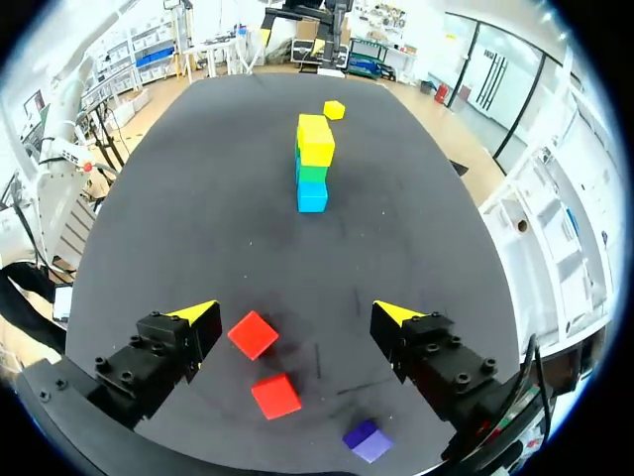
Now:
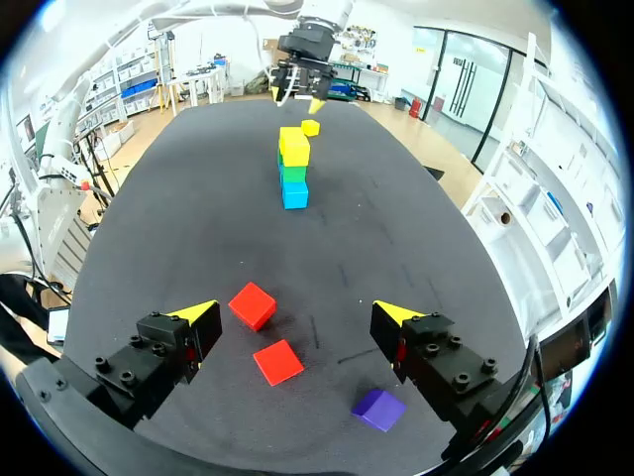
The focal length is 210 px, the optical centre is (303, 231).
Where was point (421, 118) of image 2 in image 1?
[446, 105]
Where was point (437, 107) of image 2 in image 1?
[463, 96]
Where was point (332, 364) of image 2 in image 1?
[331, 395]
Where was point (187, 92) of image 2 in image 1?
[205, 61]
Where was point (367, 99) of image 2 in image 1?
[392, 79]
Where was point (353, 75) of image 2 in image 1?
[379, 53]
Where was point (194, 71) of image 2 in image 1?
[212, 40]
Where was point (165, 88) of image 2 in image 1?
[182, 57]
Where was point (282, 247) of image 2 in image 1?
[292, 261]
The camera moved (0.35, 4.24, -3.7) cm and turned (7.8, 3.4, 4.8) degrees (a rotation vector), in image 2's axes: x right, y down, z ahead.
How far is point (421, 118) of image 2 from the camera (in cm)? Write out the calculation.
Same point in image 1: (446, 105)
Lens distortion: too large to triangulate
Depth ~ 363.2 cm
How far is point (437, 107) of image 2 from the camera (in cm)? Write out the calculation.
Same point in image 1: (463, 96)
Lens distortion: too large to triangulate
Depth ~ 323.8 cm
